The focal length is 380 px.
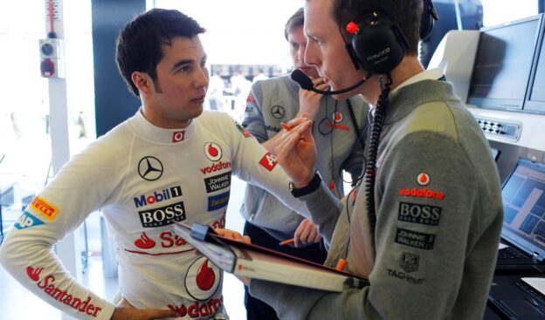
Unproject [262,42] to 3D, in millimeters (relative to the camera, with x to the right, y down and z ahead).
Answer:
(-81, -950, 3045)

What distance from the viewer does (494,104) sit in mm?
1892

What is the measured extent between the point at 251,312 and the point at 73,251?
1.26 meters

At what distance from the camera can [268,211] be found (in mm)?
1602

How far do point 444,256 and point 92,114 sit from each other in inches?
102

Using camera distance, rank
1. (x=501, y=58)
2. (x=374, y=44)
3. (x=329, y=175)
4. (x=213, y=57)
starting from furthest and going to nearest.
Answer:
(x=213, y=57), (x=501, y=58), (x=329, y=175), (x=374, y=44)

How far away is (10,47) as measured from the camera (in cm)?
302

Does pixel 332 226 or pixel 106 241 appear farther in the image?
pixel 106 241

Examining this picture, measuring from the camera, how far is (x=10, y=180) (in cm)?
346

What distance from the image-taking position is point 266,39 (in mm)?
3033

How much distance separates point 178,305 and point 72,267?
4.99 feet

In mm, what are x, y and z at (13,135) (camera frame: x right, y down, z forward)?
(-2558, -242, 3732)

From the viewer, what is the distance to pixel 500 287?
3.90 ft

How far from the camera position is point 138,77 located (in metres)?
1.20

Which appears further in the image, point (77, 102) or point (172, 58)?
point (77, 102)

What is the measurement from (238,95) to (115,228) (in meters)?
2.28

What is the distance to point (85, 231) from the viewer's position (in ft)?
10.2

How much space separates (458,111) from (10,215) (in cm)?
445

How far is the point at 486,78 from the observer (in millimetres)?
1986

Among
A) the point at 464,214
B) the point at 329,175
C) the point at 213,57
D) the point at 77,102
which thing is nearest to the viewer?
the point at 464,214

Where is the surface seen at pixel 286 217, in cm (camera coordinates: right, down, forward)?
(6, 24, 157)

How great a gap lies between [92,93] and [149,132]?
1.69 meters

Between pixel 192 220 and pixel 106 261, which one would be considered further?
pixel 106 261
